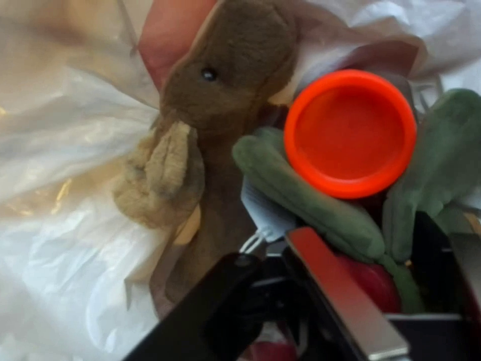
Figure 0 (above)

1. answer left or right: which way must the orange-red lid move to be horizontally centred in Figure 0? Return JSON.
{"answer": "left"}
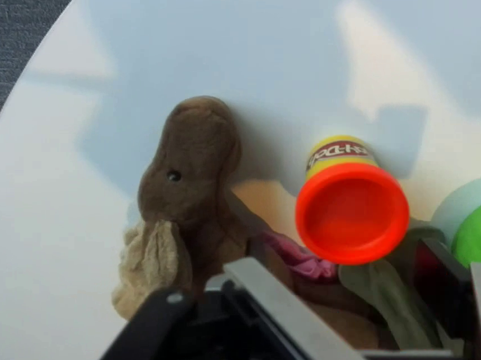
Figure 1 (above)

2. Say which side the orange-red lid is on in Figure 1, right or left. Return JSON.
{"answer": "right"}
